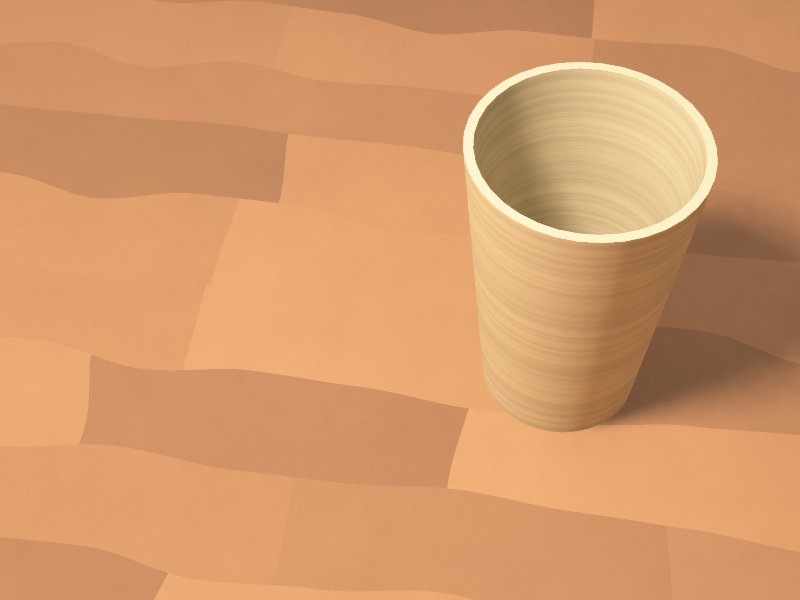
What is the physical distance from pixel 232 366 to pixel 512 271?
0.126m

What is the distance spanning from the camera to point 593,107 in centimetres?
47.6

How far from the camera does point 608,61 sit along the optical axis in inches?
24.76

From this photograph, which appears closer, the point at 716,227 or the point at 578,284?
the point at 578,284

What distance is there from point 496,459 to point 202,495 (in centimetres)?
9.7

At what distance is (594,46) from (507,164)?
17.2cm

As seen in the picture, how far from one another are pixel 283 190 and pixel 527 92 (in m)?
0.143

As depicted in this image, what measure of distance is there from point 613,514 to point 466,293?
0.102 metres

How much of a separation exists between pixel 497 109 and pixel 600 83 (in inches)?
1.34

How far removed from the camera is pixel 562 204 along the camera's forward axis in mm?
505

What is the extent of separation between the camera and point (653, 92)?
463mm

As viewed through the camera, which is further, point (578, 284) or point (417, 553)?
point (417, 553)

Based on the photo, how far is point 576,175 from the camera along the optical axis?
49.6cm

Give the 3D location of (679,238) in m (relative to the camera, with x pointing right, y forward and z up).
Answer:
(0.080, 0.436, 0.018)

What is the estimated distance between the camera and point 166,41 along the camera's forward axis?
635mm

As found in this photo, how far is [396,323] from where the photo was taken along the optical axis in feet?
1.775

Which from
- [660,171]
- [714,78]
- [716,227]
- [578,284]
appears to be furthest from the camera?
[714,78]

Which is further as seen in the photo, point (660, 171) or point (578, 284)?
point (660, 171)

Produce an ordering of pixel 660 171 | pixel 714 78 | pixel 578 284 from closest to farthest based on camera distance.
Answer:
1. pixel 578 284
2. pixel 660 171
3. pixel 714 78

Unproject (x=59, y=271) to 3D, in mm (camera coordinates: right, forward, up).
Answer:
(-124, 555, 10)

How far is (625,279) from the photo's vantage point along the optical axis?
43.9 centimetres

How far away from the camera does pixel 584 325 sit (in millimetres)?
457

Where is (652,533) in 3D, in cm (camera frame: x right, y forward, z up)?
(8.0, 48.8, -7.4)
